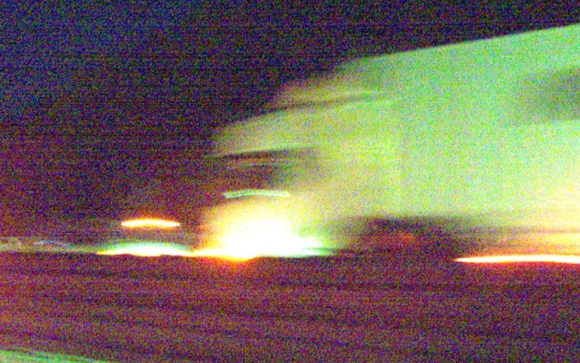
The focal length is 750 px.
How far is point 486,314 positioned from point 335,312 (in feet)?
2.90

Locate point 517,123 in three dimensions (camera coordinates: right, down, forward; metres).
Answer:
(3.19, -0.78, 11.10)

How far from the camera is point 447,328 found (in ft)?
12.8

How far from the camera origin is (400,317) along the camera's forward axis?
4.09 meters

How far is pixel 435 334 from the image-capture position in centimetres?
388

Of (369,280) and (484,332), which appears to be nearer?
(484,332)

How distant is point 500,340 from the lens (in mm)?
3720

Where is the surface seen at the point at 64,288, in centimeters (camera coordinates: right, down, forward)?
(-174, 79, 560)

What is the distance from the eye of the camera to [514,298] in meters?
3.70

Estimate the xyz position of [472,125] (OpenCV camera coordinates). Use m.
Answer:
(2.66, -0.79, 11.49)

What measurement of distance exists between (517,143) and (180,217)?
52.0m

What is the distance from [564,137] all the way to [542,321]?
755 cm

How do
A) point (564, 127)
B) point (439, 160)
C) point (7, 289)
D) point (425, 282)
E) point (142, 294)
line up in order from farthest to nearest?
point (439, 160)
point (564, 127)
point (7, 289)
point (142, 294)
point (425, 282)

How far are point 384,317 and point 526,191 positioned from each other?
24.3 feet

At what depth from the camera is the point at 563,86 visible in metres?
10.7

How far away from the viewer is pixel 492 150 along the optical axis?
11266 millimetres

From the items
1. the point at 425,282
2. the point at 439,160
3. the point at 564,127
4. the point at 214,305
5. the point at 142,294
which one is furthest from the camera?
the point at 439,160

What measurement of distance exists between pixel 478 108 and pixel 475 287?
25.8 feet

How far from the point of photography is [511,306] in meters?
3.69

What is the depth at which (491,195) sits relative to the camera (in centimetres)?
1122

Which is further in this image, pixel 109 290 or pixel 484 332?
pixel 109 290

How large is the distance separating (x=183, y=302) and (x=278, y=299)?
0.83m

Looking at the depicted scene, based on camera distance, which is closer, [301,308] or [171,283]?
[301,308]
